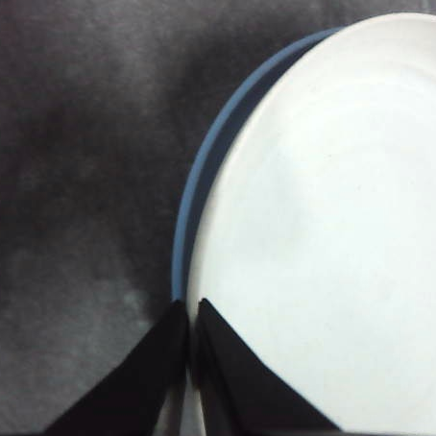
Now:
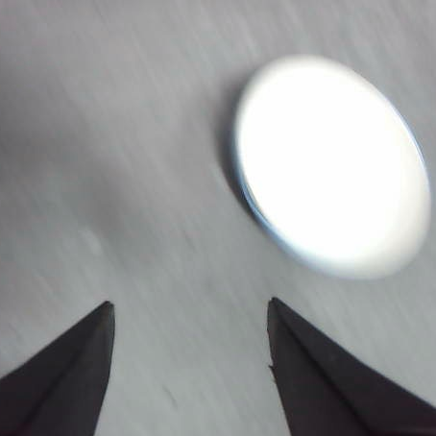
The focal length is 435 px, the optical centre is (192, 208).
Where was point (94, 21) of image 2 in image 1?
out of view
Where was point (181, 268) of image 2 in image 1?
out of view
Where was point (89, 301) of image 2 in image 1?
out of view
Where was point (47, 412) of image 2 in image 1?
on the gripper
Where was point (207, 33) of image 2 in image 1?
out of view
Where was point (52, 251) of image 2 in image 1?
out of view
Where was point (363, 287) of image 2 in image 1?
out of view
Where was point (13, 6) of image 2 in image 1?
out of view
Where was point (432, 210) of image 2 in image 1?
out of view
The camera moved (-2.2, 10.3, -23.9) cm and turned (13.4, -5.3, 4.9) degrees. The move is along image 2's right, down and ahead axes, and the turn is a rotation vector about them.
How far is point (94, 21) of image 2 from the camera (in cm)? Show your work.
In image 1: out of view, so can't triangulate
Depth: about 40.3 cm
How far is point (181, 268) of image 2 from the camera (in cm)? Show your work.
In image 1: out of view, so can't triangulate
Depth: about 35.8 cm
